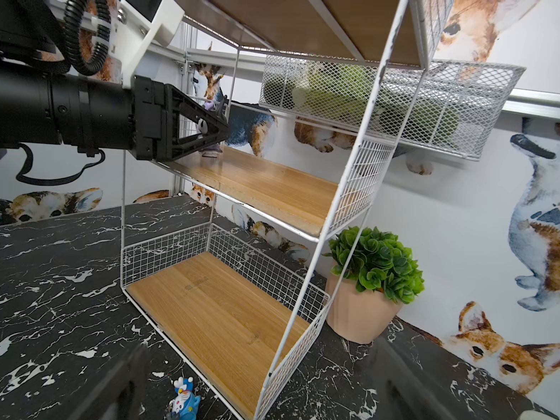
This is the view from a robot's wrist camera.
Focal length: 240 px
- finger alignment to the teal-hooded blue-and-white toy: Left: 0.09 meters / down: 0.21 meters.
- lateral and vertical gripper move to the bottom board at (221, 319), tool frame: Left: 0.07 meters / down: 0.24 meters.
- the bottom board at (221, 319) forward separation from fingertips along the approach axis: 0.22 meters.
